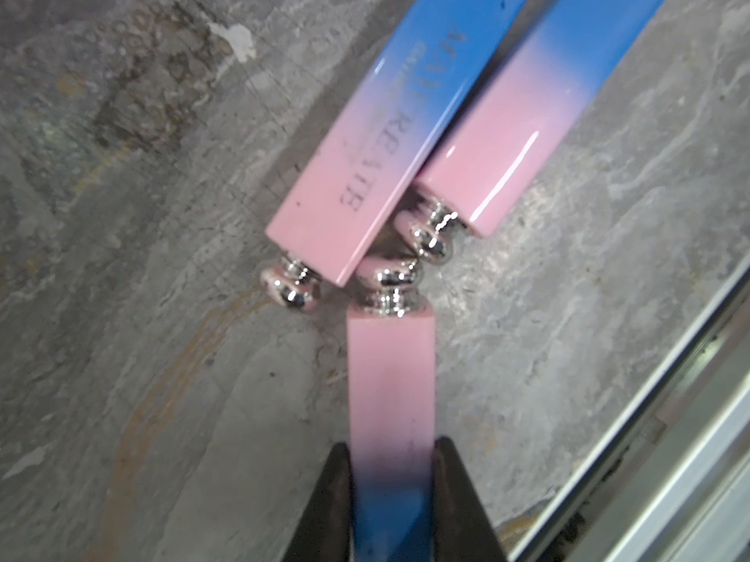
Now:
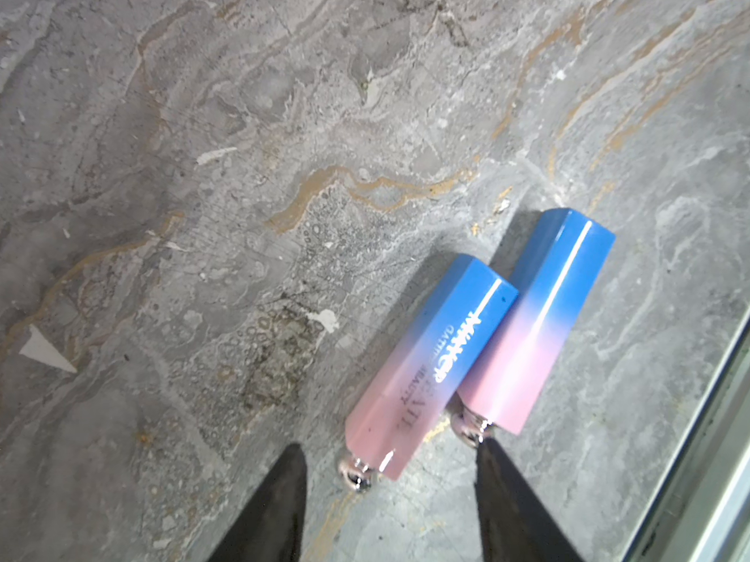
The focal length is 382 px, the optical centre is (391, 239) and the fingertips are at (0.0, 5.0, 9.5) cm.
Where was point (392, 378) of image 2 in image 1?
[331, 130]
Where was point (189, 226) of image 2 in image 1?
out of view
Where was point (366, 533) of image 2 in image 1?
[252, 364]
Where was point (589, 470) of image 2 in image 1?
[566, 341]
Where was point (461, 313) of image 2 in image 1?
[438, 17]
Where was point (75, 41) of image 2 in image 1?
out of view
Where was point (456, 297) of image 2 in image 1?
out of view
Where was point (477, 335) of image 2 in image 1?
[461, 63]
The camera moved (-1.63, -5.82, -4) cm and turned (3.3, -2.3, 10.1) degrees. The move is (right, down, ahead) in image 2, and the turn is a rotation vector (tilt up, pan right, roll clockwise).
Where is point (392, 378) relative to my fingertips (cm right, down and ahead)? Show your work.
Match in image 1: (331, 130)
Lens distortion: small
Corrected for the turn = (331, 130) rotated by (-3.3, 2.3, -10.1) degrees = (331, 164)
Disparity in y = 164 - 378 = -214 px
Pixels from centre = 164 - 239 = -75 px
Depth = (focal length · move down - pixels from centre · move ahead) / disparity = (382 · (-5.82) - (-75) · (-4)) / (-214) = (-2223.24 - 300) / (-214) = -2523.24 / (-214) = 11.8 cm
Right of the camera ≈ 0.0 cm
Down from the camera ≈ 4.0 cm
Offset = (right, down, depth) - fingertips = (0.0, 4.0, 11.8) - (0.0, 5.0, 9.5) = (0.0, -1.0, 2.3) cm
Between the fingers? no
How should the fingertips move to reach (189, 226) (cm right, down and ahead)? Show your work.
Match in image 1: out of view, so can't triangulate
Depth by eye ≈ 12.8 cm
Right of the camera = (x - centre x) · depth / focal length = (189 - 391) · 12.8 / 382 = -6.8 cm
Down from the camera = (y - centre y) · depth / focal length = (226 - 239) · 12.8 / 382 = -0.4 cm
Offset = (right, down, depth) - fingertips = (-6.8, -0.4, 12.8) - (0.0, 5.0, 9.5) = (-6.8, -5.4, 3.3) cm
Between the fingers? no
